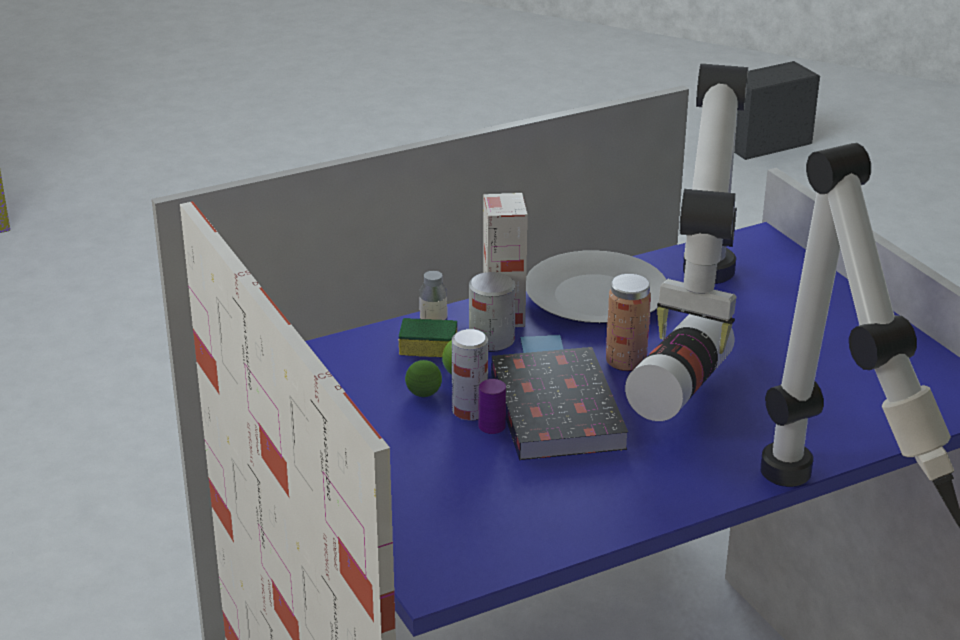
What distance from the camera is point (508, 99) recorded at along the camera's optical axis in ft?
18.406

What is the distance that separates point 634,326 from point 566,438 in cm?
25.4

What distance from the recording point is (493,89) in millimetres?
5685

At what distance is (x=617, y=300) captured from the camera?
249.3cm

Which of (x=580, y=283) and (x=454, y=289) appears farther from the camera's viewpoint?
(x=454, y=289)

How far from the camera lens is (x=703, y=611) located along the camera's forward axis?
132.14 inches

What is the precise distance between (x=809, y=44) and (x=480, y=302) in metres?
3.682

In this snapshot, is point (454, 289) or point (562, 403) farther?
point (454, 289)

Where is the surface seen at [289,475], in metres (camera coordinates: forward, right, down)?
(2.234, -0.263, 0.214)

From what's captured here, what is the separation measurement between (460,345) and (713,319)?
1.254 ft

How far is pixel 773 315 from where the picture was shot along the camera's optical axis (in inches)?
106.40

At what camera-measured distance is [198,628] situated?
10.855 feet

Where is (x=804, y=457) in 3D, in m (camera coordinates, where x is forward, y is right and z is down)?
(2.301, 0.461, 0.195)

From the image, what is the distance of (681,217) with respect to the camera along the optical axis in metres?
2.347

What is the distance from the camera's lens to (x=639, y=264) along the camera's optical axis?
2810 millimetres

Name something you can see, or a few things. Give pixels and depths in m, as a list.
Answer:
- bottle (433, 297): 2.625 m
- plate (585, 282): 2.787 m

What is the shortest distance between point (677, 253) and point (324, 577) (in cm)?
100.3

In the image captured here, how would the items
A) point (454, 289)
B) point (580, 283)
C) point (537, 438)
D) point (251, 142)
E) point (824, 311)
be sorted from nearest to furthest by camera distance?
point (824, 311), point (537, 438), point (580, 283), point (454, 289), point (251, 142)
